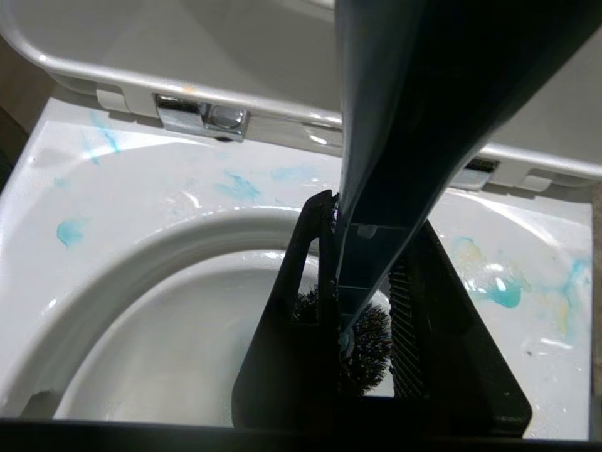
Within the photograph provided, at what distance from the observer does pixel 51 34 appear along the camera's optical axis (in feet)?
0.801

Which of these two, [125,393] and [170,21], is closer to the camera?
[170,21]

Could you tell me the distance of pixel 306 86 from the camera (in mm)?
239

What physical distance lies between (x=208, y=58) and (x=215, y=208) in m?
0.094

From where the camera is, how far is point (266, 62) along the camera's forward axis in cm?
23.0

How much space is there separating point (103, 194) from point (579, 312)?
327 mm

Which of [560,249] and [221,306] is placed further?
[221,306]

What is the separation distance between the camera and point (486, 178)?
273 millimetres

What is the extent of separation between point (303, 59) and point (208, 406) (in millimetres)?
316

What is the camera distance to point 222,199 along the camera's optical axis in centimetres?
27.8

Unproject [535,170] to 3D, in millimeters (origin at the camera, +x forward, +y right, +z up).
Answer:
(261, 158, 37)

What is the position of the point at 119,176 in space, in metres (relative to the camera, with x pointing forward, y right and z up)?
(0.282, -0.124, 0.034)

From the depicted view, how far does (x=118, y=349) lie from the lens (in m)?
0.306

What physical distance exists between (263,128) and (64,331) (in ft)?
0.595

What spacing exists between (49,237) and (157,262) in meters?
0.067

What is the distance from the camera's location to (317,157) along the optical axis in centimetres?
29.1

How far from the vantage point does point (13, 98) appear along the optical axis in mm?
650

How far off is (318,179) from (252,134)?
0.057 m

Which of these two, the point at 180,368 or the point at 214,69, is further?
the point at 180,368

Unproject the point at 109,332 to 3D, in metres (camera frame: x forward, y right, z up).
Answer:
(0.294, -0.137, -0.076)

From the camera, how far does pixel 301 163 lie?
0.290m
